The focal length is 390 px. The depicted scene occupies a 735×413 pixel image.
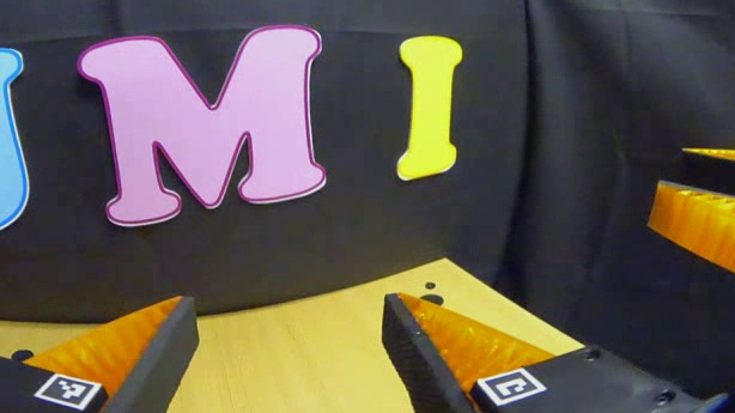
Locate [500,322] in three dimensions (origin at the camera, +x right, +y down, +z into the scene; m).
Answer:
(0.285, 0.285, 0.743)

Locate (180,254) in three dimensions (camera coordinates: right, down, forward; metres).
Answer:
(-0.290, 0.099, 0.557)

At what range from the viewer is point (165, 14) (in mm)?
396

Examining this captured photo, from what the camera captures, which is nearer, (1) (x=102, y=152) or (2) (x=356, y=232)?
(1) (x=102, y=152)

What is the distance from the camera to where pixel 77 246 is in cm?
46.8

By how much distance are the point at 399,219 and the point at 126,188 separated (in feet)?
1.58

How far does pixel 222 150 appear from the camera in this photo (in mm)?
506

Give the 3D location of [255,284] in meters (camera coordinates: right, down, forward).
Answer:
(-0.191, 0.164, 0.654)

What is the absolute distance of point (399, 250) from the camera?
0.78 metres

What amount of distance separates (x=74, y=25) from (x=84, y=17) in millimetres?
19

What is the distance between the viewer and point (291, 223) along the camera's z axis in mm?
623

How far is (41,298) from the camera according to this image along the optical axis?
48.0 centimetres

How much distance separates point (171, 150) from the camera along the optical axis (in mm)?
476

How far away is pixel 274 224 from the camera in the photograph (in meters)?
0.61

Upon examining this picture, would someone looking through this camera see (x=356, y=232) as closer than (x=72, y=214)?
No

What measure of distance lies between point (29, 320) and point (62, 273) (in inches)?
7.24

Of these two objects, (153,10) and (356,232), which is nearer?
(153,10)

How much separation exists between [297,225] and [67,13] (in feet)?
1.69

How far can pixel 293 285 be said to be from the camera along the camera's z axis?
2.279 feet

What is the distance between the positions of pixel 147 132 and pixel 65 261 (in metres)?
0.29

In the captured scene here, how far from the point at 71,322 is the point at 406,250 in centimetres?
67.4
